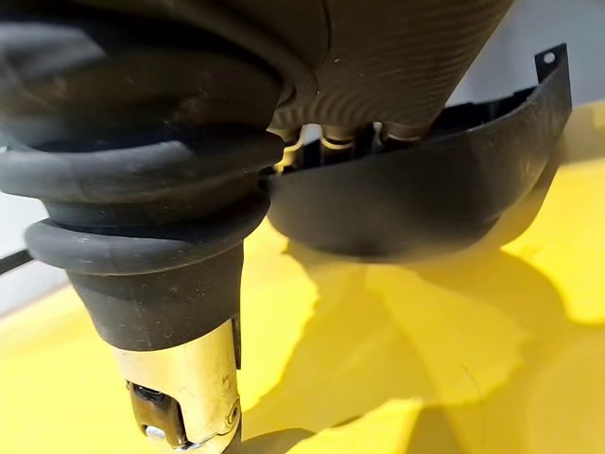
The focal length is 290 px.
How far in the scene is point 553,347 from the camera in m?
0.09

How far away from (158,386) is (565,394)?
0.359ft

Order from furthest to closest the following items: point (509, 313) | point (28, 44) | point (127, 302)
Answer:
1. point (509, 313)
2. point (127, 302)
3. point (28, 44)

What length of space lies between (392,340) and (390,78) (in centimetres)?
9.0

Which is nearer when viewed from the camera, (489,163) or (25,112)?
(25,112)

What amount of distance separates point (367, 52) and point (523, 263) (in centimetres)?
10.6

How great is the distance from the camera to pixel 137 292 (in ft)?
0.20

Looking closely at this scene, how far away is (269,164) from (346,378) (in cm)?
8.1

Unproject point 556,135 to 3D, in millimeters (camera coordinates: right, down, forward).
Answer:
(136, -54, 148)

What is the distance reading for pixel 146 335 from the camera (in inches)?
2.52

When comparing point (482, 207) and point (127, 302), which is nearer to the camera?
point (127, 302)

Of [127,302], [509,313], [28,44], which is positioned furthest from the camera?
[509,313]

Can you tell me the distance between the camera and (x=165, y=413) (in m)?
0.07

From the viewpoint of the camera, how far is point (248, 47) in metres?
0.05

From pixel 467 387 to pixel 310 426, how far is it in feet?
0.17

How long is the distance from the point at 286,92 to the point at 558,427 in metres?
0.11

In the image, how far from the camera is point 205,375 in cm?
7.0

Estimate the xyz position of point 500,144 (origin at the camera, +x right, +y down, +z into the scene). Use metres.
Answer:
(0.086, -0.039, 0.120)

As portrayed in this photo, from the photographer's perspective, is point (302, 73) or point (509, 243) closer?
point (302, 73)

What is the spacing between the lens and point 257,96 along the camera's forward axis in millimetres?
60

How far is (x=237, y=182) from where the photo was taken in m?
0.07

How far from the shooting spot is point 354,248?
0.14 m

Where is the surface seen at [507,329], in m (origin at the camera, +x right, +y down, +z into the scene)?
(0.073, 0.032, 0.099)
